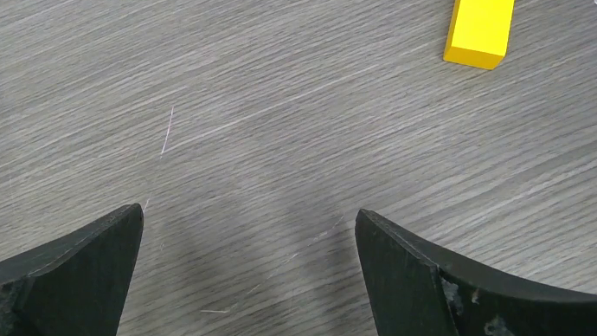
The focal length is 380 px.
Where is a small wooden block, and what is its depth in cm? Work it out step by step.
Pixel: (476, 48)
Edges: (453, 13), (509, 24)
Size in the image = √((509 − 453)² + (24 − 13)²) = 57 px
True size ≈ 2.8 cm
Depth = focal length × true size / size in the image = 380 × 2.8 / 57 = 18.7 cm
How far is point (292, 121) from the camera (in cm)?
19.6
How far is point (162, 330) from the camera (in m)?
0.168
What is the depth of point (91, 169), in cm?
20.0
